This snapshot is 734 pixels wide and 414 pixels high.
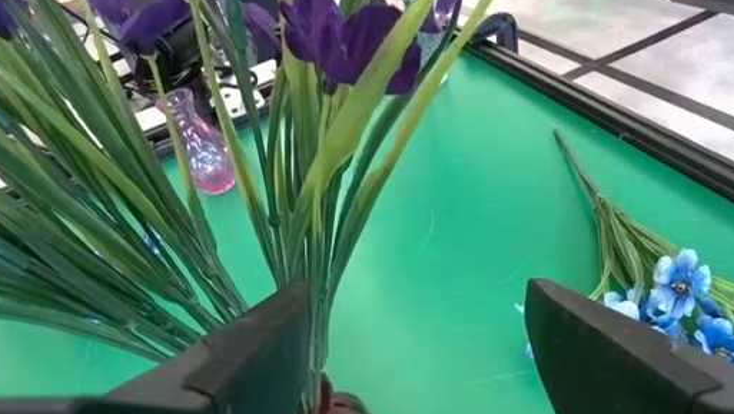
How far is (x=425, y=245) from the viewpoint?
398 mm

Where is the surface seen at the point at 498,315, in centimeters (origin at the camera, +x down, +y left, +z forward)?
(7.8, -9.5, 33.1)

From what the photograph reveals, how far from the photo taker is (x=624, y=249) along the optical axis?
323 mm

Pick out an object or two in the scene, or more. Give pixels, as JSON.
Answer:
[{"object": "purple flowers", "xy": [344, 33]}, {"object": "small pink vase", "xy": [206, 148]}]

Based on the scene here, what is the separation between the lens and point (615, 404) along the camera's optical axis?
7.1 centimetres

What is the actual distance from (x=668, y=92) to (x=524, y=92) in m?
1.629

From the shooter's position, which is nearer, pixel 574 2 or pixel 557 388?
pixel 557 388

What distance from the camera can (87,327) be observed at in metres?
0.138

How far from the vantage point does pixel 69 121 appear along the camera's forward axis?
13.5 cm

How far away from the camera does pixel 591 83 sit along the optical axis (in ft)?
6.441

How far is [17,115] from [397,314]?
27.4 centimetres

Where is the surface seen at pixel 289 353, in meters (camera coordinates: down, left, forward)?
(0.027, 0.014, 0.086)

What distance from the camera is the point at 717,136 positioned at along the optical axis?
155.3cm

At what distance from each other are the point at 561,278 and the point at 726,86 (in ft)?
6.316

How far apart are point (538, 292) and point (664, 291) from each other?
20.6cm

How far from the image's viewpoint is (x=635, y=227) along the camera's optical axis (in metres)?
0.336

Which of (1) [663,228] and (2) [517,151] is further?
(2) [517,151]

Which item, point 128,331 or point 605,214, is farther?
point 605,214
